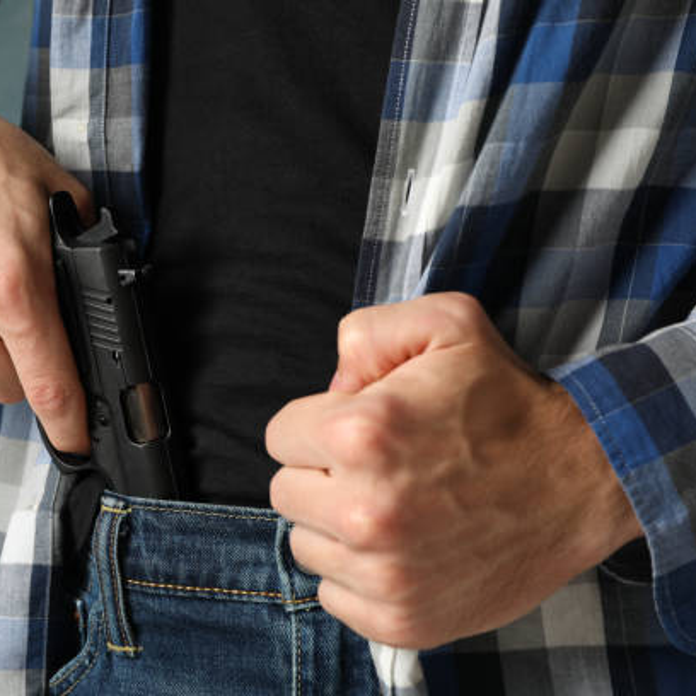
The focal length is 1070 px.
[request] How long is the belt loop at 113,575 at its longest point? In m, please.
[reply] My estimate is 0.058 meters.
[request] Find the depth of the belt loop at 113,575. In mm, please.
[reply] Around 390 millimeters.
